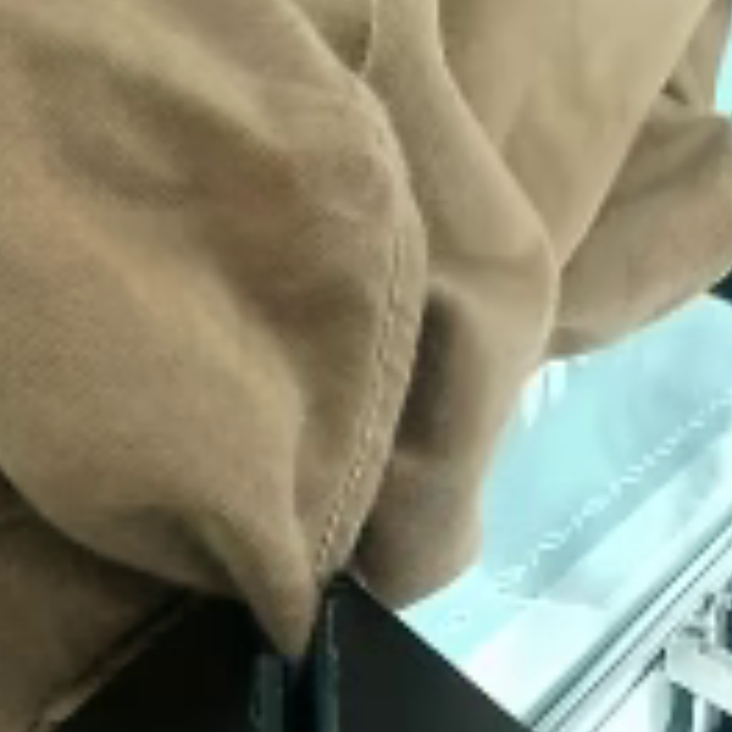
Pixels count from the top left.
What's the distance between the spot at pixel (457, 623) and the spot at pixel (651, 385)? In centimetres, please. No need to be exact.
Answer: 15 cm.
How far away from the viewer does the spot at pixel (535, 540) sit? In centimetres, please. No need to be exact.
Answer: 45 cm.
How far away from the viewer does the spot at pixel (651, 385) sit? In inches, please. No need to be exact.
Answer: 20 in.
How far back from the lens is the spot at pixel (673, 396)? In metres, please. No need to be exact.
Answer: 0.54 m.
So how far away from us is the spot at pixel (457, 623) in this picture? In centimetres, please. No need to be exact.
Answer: 42 cm.
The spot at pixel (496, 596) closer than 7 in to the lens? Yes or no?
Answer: No.
